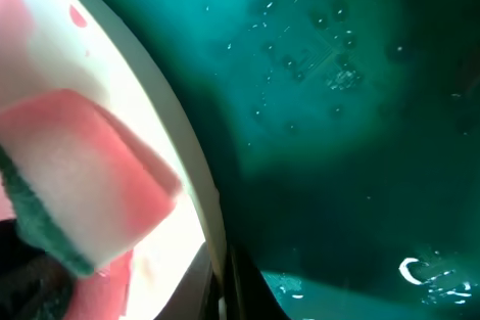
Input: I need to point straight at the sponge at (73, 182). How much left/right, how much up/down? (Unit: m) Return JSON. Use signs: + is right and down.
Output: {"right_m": -0.040, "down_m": -0.024}
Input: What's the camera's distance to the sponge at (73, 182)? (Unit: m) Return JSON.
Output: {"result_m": 0.089}
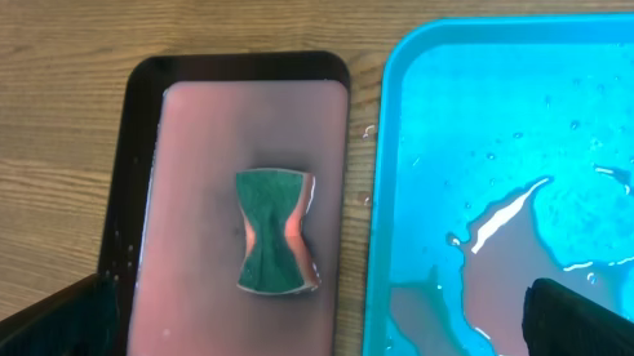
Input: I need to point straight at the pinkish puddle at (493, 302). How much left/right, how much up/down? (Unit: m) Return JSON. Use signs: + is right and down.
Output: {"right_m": 0.118, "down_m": 0.145}
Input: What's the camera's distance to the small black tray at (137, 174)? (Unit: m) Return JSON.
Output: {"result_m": 0.349}
